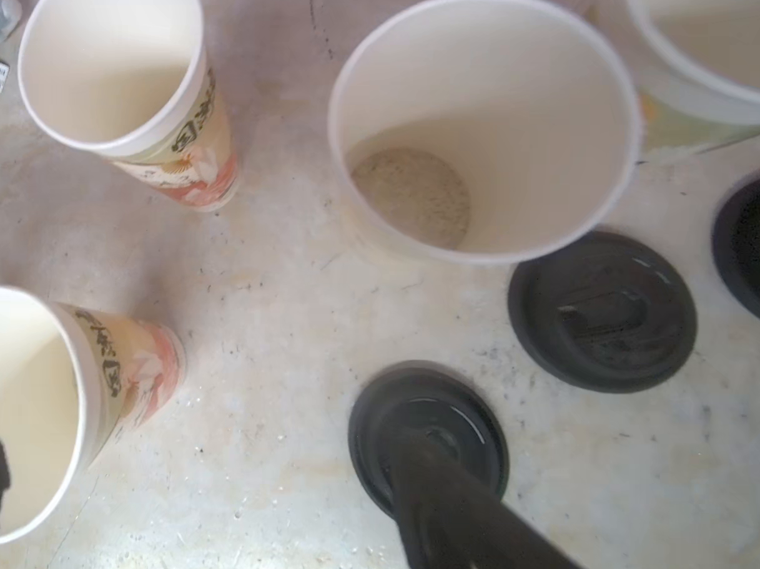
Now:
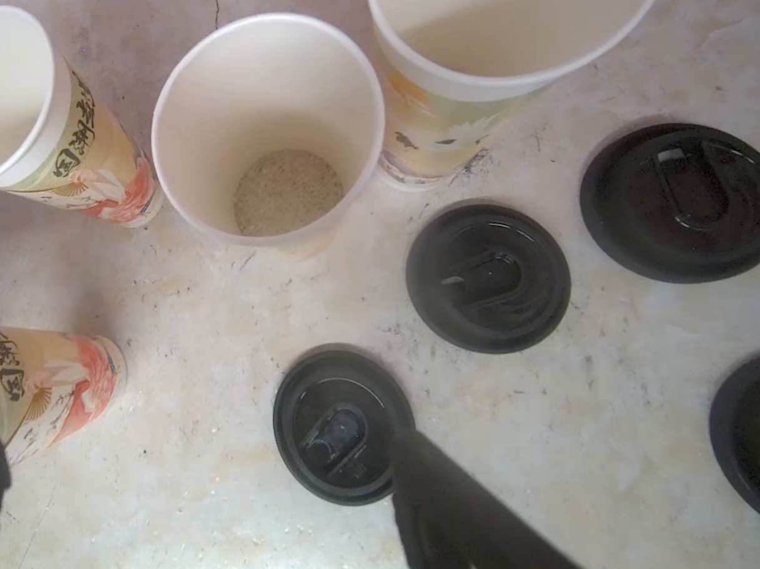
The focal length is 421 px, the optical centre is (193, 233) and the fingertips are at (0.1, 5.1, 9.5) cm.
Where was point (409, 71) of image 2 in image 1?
[651, 74]
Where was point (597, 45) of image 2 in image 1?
out of view
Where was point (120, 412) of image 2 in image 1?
[176, 406]
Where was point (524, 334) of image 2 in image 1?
[639, 375]
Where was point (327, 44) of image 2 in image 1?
[554, 33]
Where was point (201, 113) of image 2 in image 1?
[365, 97]
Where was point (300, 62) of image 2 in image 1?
[501, 52]
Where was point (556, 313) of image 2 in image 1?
[677, 357]
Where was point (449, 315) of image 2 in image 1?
[557, 345]
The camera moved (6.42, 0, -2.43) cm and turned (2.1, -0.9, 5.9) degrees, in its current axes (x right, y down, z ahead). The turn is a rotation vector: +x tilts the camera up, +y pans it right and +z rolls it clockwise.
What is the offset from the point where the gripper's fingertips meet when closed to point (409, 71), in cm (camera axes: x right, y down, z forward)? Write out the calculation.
In image 1: (651, 74)
Lens distortion: small
Without the rotation = (651, 74) rotated by (-2.1, 0.9, -5.9) degrees = (640, 42)
Disparity in x = 640 - 409 = 231 px
Pixels from centre = 640 - 193 = 447 px
Depth = (focal length * move right - pixels from centre * move ahead) / disparity = (421 * 6.42 - 447 * (-2.43)) / 231 = (2702.82 - (-1086.21)) / 231 = 3789.03 / 231 = 16.4 cm
Right of the camera ~ 8.4 cm
Down from the camera ~ -5.9 cm
Offset = (right, down, depth) - fingertips = (8.4, -5.9, 16.4) - (0.1, 5.1, 9.5) = (8.3, -11.0, 6.9) cm
Is that point where the fingertips would close? no
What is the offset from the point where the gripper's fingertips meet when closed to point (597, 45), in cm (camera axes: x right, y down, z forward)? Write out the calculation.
In image 1: out of view, so can't triangulate
Depth ~ 13.0 cm
Right of the camera ~ 12.6 cm
Down from the camera ~ -5.4 cm
Offset = (right, down, depth) - fingertips = (12.6, -5.4, 13.0) - (0.1, 5.1, 9.5) = (12.5, -10.5, 3.5) cm
Is that point where the fingertips would close? no
